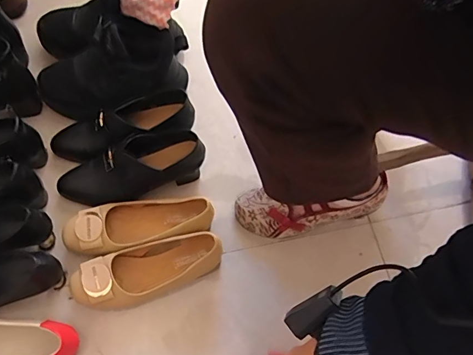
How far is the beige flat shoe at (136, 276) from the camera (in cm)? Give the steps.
Edges: (70, 294), (222, 252)
Physical size across the line of sight ~ 25.3 cm
Apparent size = sqrt((222 - 70)**2 + (294 - 252)**2) = 158 px
Focal length ~ 420 px
Depth = focal length * physical size / apparent size = 420 * 25.3 / 158 = 67.3 cm
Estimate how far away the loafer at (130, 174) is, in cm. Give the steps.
Edges: (58, 191), (204, 145)
Physical size across the line of sight ~ 25.3 cm
Apparent size = sqrt((204 - 58)**2 + (191 - 145)**2) = 153 px
Depth = focal length * physical size / apparent size = 420 * 25.3 / 153 = 69.5 cm
